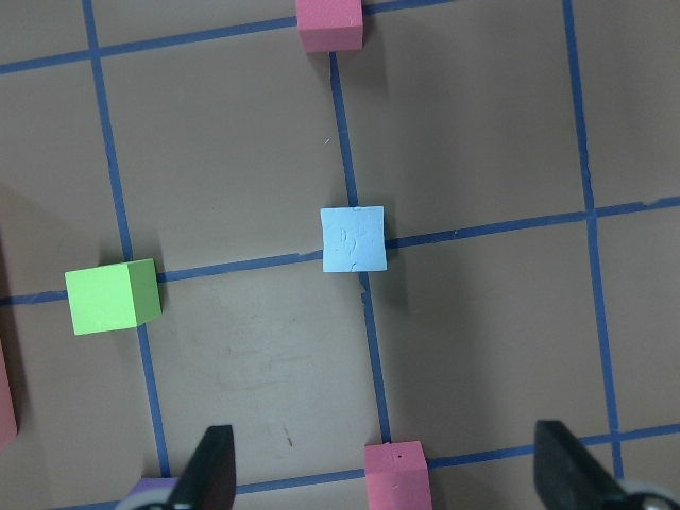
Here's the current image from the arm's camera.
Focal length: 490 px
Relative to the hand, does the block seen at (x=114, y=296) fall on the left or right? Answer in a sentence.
In this image, the block seen at (x=114, y=296) sits on the gripper's left.
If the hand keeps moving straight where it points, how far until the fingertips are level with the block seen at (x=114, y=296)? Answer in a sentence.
Depth-wise, along the approach, the block seen at (x=114, y=296) lies in front of the fingers by 29.6 cm.
